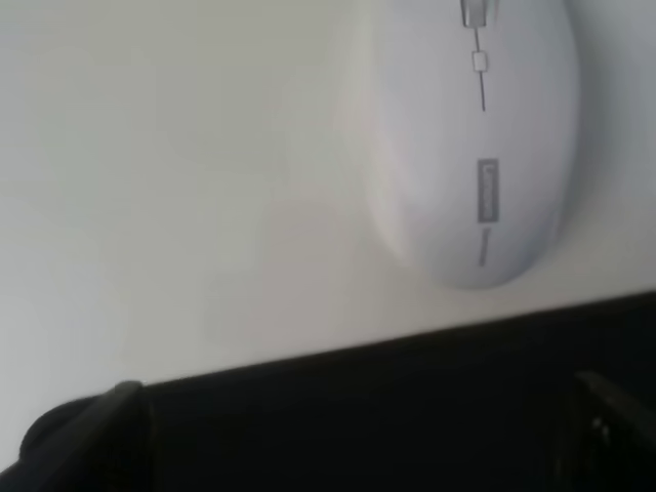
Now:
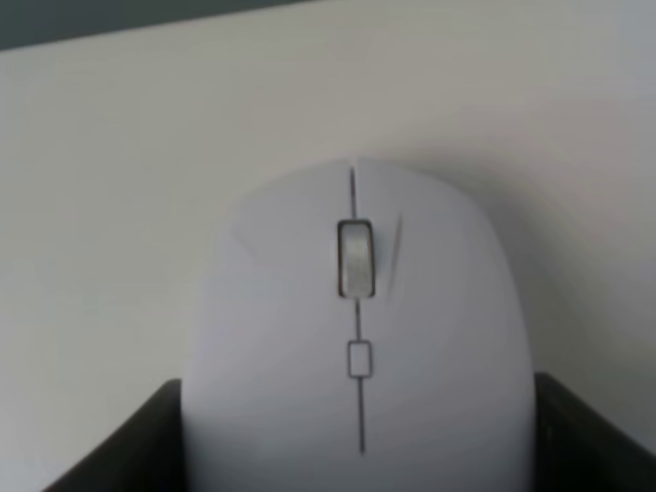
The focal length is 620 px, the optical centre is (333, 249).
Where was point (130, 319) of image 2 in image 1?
[274, 112]
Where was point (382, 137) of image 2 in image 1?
out of view
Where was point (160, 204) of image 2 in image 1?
[285, 28]
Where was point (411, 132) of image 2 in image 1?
out of view
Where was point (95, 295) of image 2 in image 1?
[248, 96]
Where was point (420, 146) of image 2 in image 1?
out of view
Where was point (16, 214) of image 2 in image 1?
[183, 40]
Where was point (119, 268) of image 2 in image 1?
[262, 76]
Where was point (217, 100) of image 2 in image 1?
out of view
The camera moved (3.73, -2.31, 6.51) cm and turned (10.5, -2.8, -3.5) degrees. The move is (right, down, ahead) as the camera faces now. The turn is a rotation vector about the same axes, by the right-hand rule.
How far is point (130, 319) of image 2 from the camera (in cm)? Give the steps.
In image 1: (274, 112)
Lens distortion: small
Without the rotation = (274, 112) rotated by (-10.5, 2.8, 3.5) degrees = (310, 226)
Parallax in x = 310 − 130 = 180 px
Pixels from centre = 310 − 333 = -23 px
Depth = (focal length × move right − pixels from centre × move ahead) ÷ parallax = (620 × 3.73 − (-23) × 6.51) ÷ 180 = (2312.6 − (-149.73)) ÷ 180 = 2462.33 ÷ 180 = 13.7 cm
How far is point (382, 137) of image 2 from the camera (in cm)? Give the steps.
In image 1: out of view, so can't triangulate
Estimated depth ≈ 14.6 cm
